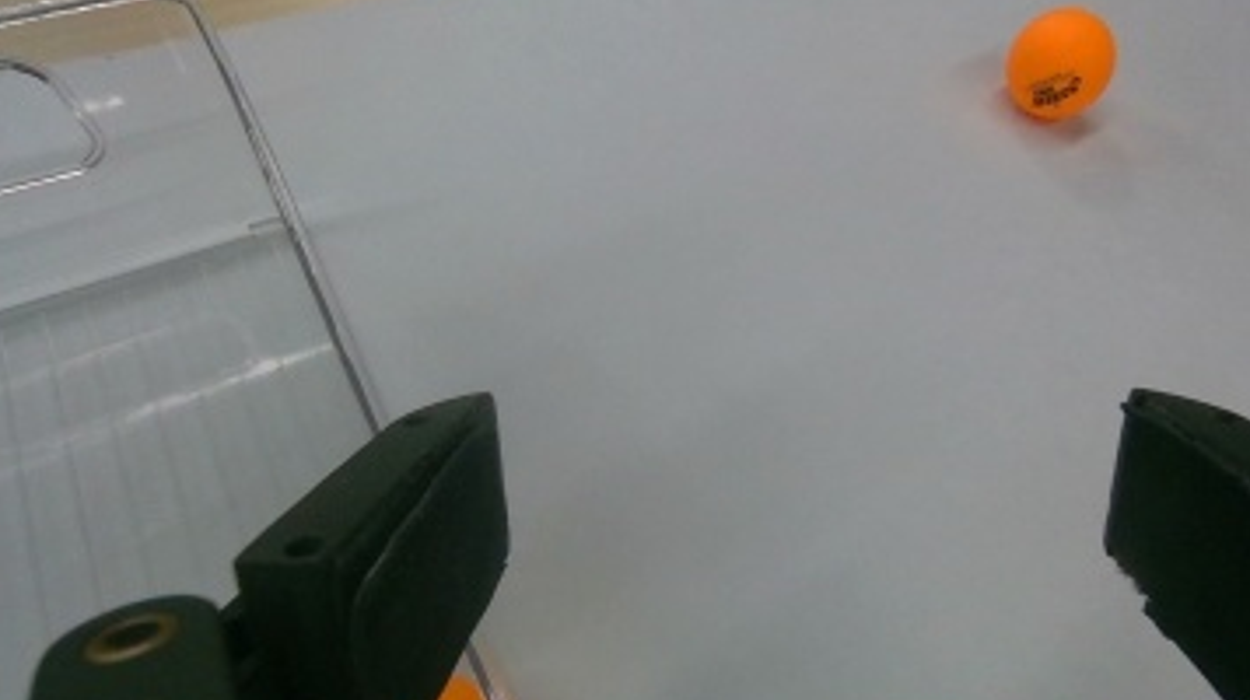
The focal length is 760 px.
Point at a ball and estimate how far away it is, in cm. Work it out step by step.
Pixel: (1059, 64)
Endpoints: (1060, 8), (1060, 124)
Span in pixels = 124 − 8 = 116 px
Physical span ≈ 4.2 cm
Depth = focal length × physical span / span in pixels = 760 × 4.2 / 116 = 27.5 cm
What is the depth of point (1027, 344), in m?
0.246
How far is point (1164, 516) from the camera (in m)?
0.074
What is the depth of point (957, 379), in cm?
23.6
